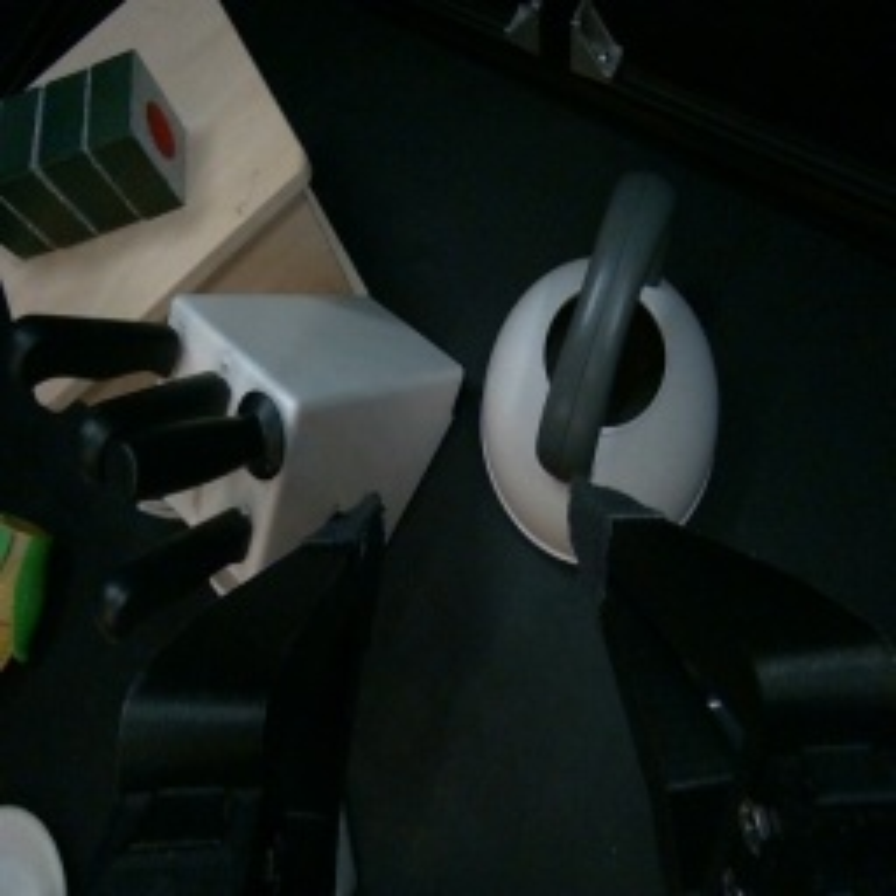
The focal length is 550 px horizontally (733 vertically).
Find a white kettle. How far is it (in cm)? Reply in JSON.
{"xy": [628, 404], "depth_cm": 24.1}
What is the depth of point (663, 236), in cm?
20.5
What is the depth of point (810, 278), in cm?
30.9
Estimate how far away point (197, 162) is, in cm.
26.5
